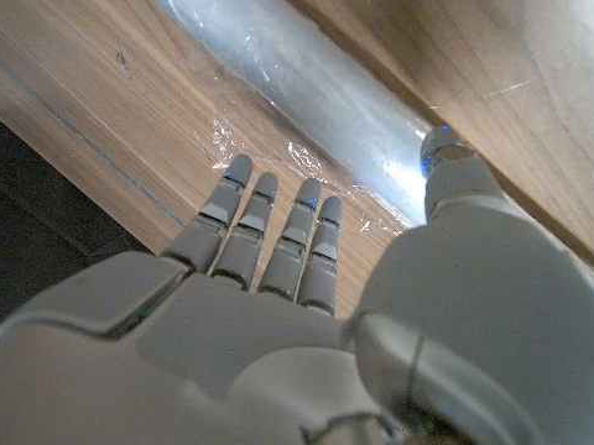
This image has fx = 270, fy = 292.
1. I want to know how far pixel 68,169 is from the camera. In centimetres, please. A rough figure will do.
Around 59 cm.
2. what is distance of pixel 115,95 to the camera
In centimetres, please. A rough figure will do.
Around 32 cm.
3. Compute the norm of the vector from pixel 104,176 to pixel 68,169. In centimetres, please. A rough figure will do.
Around 16 cm.
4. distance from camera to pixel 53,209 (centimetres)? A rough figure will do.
Around 63 cm.
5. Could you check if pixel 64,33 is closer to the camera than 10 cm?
No.
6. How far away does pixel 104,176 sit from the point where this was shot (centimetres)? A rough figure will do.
Around 50 cm.
